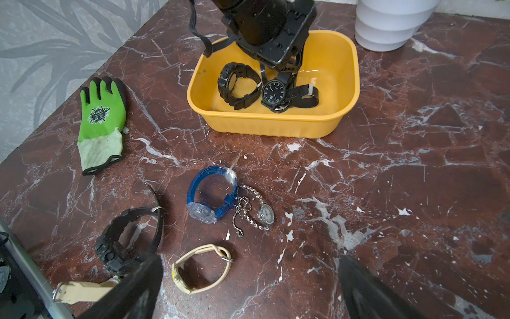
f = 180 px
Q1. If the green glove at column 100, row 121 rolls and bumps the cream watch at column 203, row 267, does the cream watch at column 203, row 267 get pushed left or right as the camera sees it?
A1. right

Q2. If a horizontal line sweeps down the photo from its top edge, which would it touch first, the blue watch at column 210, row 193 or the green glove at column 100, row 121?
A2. the green glove

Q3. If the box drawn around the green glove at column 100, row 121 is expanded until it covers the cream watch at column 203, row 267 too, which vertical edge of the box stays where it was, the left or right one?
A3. left

